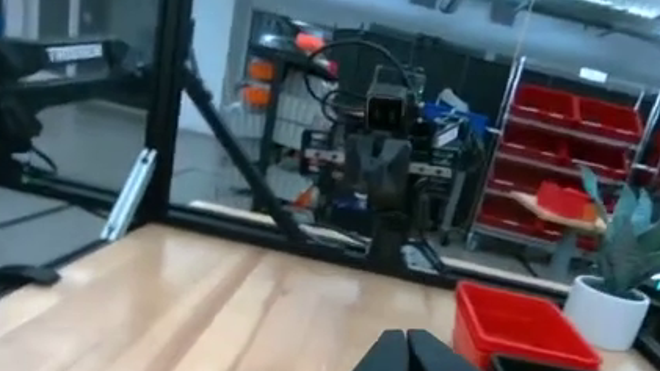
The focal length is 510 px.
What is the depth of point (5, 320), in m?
0.425
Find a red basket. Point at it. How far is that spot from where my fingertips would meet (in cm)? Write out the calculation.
Where the fingertips would meet: at (402, 350), depth ≈ 10.9 cm
Red basket: at (609, 119), depth ≈ 374.4 cm
Forward = object depth - fingertip depth = 374.4 - 10.9 = 363.5 cm
Right of the fingertips ≈ 188.4 cm
Down from the fingertips ≈ -108.9 cm
Distance = sqrt(forward^2 + right^2 + down^2) = sqrt(363.5^2 + 188.4^2 + (-108.9)^2) = 423.7 cm
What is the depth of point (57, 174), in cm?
78.9
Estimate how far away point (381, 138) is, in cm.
57.4
